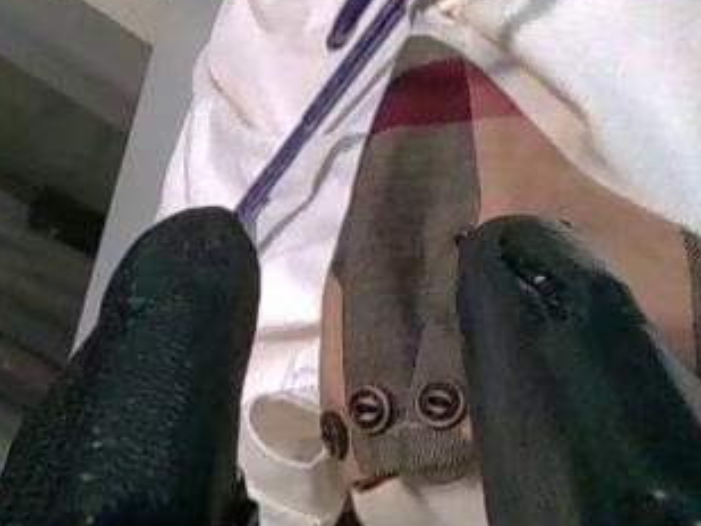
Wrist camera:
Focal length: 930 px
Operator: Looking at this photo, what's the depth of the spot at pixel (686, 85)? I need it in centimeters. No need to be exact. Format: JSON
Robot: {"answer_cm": 19}
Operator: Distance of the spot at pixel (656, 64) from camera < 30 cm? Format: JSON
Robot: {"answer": true}
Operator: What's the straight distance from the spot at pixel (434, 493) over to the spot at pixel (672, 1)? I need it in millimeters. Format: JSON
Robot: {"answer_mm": 119}
